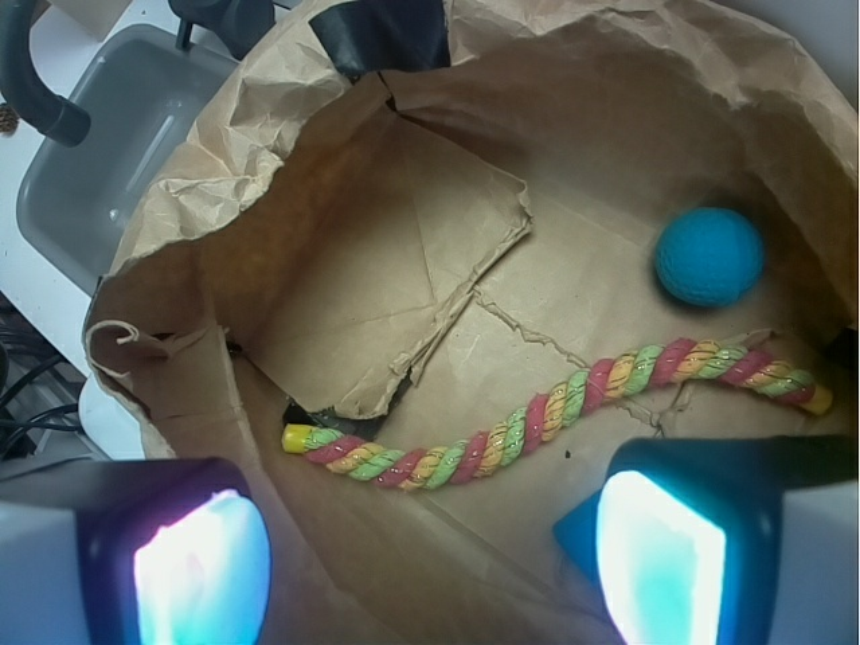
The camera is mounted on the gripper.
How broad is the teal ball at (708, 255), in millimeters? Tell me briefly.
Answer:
For the teal ball at (708, 255), the width is 40 millimeters.
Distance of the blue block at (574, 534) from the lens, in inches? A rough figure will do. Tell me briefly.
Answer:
The blue block at (574, 534) appears at a camera distance of 7 inches.
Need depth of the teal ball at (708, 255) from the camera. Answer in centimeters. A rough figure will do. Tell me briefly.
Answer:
The teal ball at (708, 255) lies at roughly 16 centimeters from the camera.
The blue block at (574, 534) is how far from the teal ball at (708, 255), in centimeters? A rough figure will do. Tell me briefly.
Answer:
The distance from the teal ball at (708, 255) to the blue block at (574, 534) is 12 centimeters.
